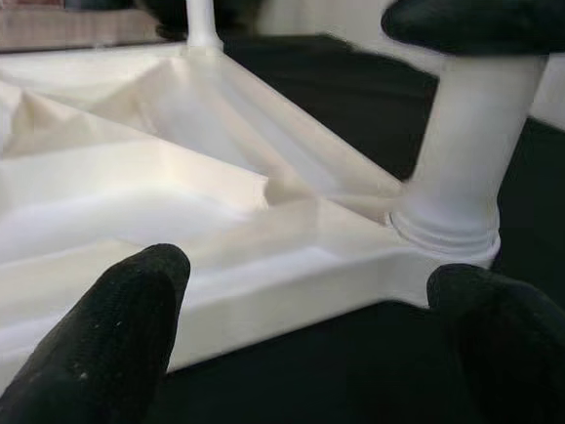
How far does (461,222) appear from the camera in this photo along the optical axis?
18.4 centimetres

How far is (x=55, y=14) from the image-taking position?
0.89 metres

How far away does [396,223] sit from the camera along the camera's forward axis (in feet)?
0.66

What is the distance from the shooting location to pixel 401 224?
19.8cm

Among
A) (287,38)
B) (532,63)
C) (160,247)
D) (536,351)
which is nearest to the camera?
(536,351)

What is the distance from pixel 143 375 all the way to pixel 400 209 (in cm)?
16.0

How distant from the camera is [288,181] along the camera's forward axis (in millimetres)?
236

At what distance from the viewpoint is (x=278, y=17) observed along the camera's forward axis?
889mm

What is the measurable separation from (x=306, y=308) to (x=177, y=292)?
111 millimetres

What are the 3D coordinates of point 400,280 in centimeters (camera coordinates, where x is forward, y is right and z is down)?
(20.1, 6.0, 3.5)

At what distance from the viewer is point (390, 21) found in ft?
0.48

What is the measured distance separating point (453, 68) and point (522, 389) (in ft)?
0.43

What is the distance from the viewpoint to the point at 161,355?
7.5 centimetres

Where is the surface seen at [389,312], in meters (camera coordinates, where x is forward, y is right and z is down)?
(0.203, 0.055, 0.051)

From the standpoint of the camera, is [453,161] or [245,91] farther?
[245,91]

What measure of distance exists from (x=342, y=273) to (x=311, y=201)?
39mm

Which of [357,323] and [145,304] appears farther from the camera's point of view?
[357,323]

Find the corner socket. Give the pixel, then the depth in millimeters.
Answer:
(446, 233), 186 millimeters
